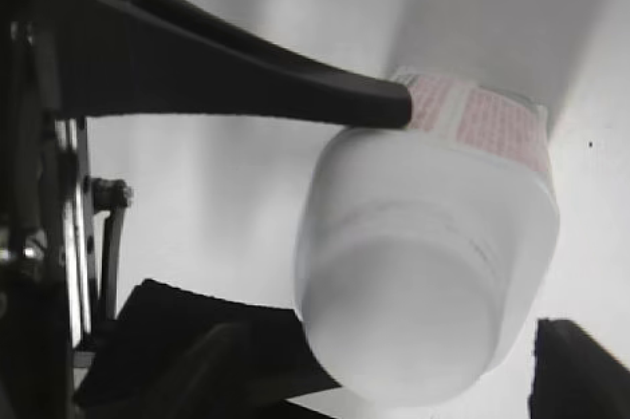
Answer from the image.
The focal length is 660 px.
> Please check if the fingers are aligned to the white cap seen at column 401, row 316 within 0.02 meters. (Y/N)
Y
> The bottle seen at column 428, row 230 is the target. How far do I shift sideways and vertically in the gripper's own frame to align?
0.7 centimeters right and 2.3 centimeters up
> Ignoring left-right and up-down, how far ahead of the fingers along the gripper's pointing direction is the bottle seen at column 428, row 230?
1.2 centimeters
